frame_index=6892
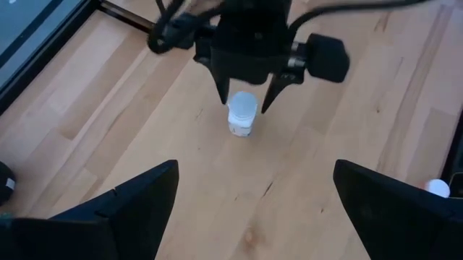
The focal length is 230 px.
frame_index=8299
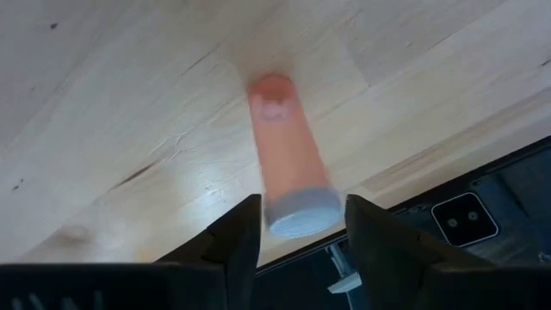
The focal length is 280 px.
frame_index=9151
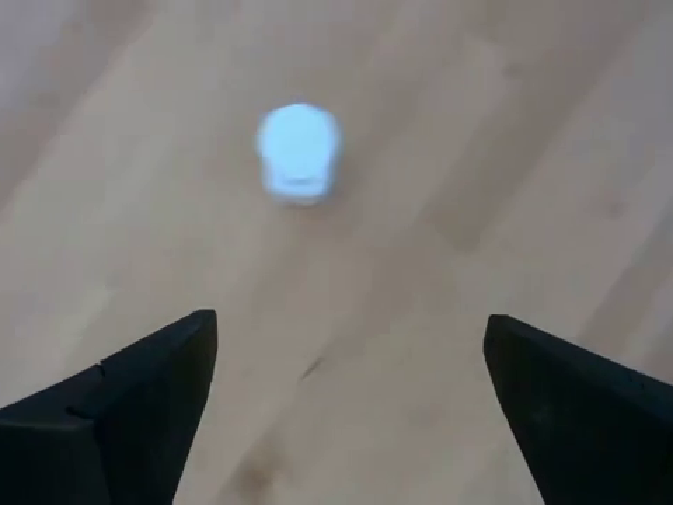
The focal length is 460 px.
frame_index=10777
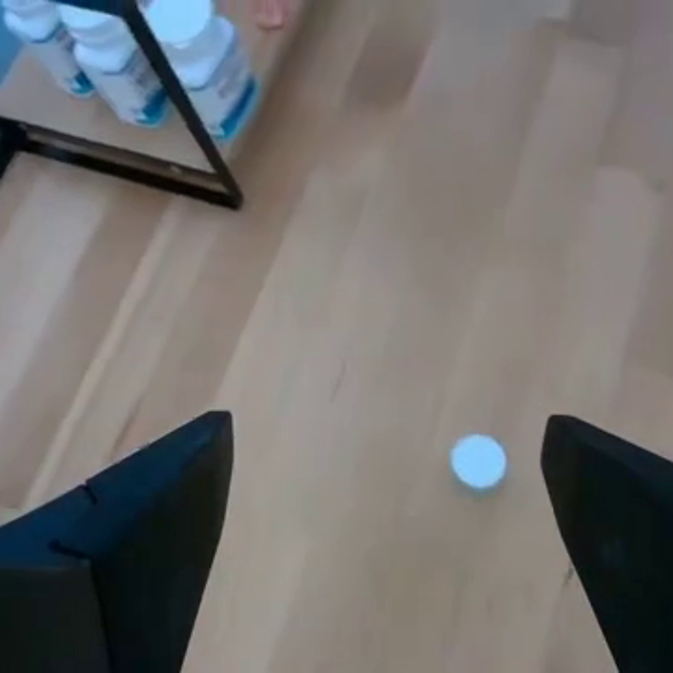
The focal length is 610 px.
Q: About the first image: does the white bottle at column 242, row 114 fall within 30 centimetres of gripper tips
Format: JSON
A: {"estimate": true}
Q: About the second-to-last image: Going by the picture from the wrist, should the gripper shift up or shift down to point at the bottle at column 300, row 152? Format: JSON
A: {"estimate": "up"}
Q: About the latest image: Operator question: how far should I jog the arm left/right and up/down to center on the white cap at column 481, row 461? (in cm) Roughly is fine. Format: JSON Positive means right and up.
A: {"right_cm": 6, "up_cm": -10}
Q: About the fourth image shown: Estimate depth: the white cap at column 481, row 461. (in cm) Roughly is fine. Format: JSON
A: {"estimate_cm": 31}
